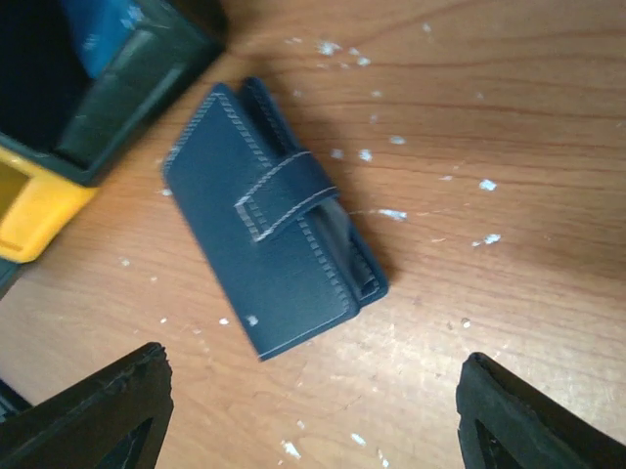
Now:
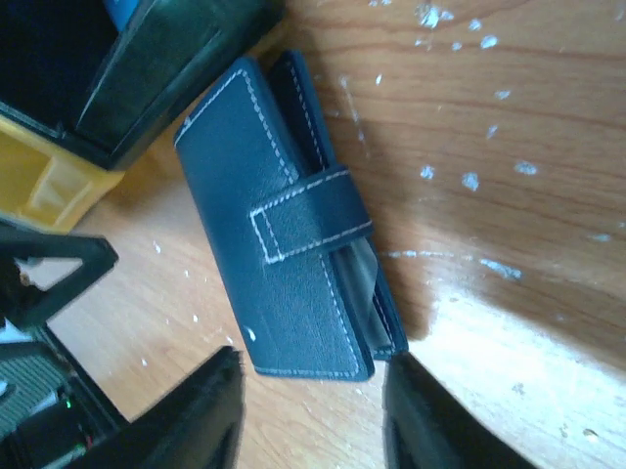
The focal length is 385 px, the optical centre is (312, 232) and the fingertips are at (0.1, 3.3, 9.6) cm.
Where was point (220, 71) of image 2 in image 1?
[179, 94]
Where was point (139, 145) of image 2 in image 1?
[113, 160]
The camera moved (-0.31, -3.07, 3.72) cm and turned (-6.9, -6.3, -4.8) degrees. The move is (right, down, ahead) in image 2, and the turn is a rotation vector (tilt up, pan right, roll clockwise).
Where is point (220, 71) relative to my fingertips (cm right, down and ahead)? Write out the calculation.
Match in image 1: (179, 94)
Lens distortion: small
Corrected for the turn = (179, 94) rotated by (6.9, 6.3, 4.8) degrees = (233, 35)
Disparity in y = 35 - 71 = -36 px
Pixels from centre = 35 - 232 = -197 px
Depth = (focal length · move down - pixels from centre · move ahead) / disparity = (385 · (-3.07) - (-197) · 3.72) / (-36) = (-1181.95 - (-732.84)) / (-36) = -449.11 / (-36) = 12.5 cm
Right of the camera = (x - centre x) · depth / focal length = (220 - 312) · 12.5 / 385 = -3.0 cm
Down from the camera = (y - centre y) · depth / focal length = (71 - 232) · 12.5 / 385 = -5.2 cm
Offset = (right, down, depth) - fingertips = (-3.0, -5.2, 12.5) - (0.1, 3.3, 9.6) = (-3.1, -8.5, 2.9) cm
Is that point where the fingertips would close? no
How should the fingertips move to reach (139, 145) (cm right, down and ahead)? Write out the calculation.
Match in image 1: (113, 160)
Lens distortion: small
Corrected for the turn = (113, 160) rotated by (6.9, 6.3, 4.8) degrees = (167, 101)
Disparity in y = 101 - 145 = -44 px
Pixels from centre = 101 - 232 = -131 px
Depth = (focal length · move down - pixels from centre · move ahead) / disparity = (385 · (-3.07) - (-131) · 3.72) / (-44) = (-1181.95 - (-487.32)) / (-44) = -694.63 / (-44) = 15.8 cm
Right of the camera = (x - centre x) · depth / focal length = (139 - 312) · 15.8 / 385 = -7.1 cm
Down from the camera = (y - centre y) · depth / focal length = (145 - 232) · 15.8 / 385 = -3.6 cm
Offset = (right, down, depth) - fingertips = (-7.1, -3.6, 15.8) - (0.1, 3.3, 9.6) = (-7.2, -6.9, 6.2) cm
Is that point where the fingertips would close? no
